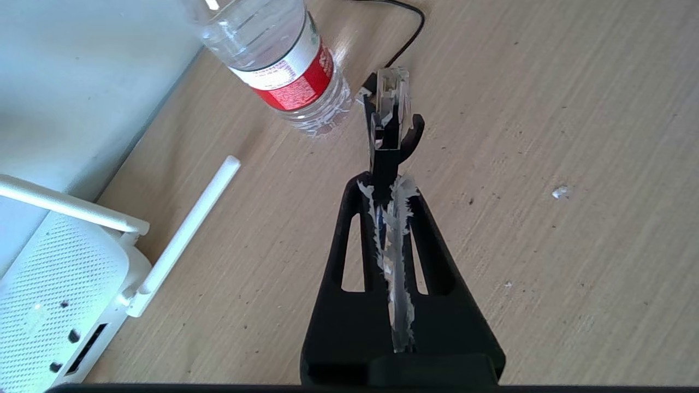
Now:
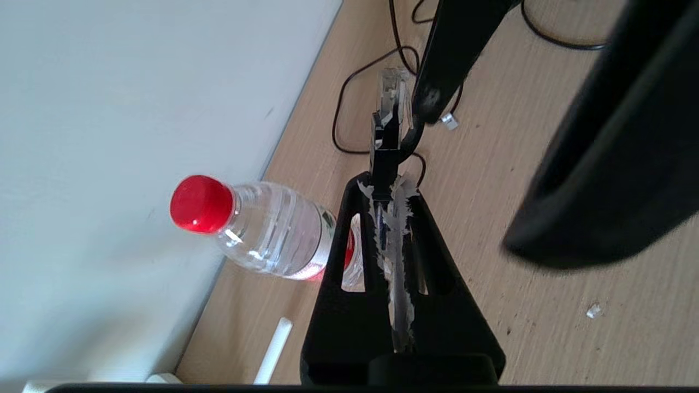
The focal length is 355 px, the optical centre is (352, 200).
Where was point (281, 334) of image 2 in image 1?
[225, 172]
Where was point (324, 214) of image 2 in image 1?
[310, 15]
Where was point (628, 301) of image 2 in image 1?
[594, 186]
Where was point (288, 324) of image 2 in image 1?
[236, 163]
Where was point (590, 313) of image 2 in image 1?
[555, 193]
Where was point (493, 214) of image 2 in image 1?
[485, 85]
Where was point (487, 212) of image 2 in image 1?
[479, 82]
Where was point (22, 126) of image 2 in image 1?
out of view
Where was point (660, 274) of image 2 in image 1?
[632, 166]
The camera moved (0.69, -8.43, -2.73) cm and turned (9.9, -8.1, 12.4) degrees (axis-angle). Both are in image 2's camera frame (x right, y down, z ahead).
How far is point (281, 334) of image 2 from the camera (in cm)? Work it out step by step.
Same point in image 1: (225, 172)
Lens distortion: small
With the camera's turn undone = (225, 172) rotated by (-9.9, 8.1, -12.4) degrees = (282, 255)
Disparity in y = 255 − 334 = -79 px
Pixels from centre = 255 − 200 = 55 px
Depth = (focal length × move down − pixels from centre × move ahead) / disparity = (355 × (-8.43) − 55 × (-2.73)) / (-79) = (-2992.65 − (-150.15)) / (-79) = -2842.5 / (-79) = 36.0 cm
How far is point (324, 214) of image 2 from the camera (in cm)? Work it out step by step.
Same point in image 1: (310, 15)
Lens distortion: small
With the camera's turn undone = (310, 15) rotated by (-9.9, 8.1, -12.4) degrees = (332, 95)
Disparity in y = 95 − 214 = -119 px
Pixels from centre = 95 − 200 = -105 px
Depth = (focal length × move down − pixels from centre × move ahead) / disparity = (355 × (-8.43) − (-105) × (-2.73)) / (-119) = (-2992.65 − 286.65) / (-119) = -3279.3 / (-119) = 27.6 cm
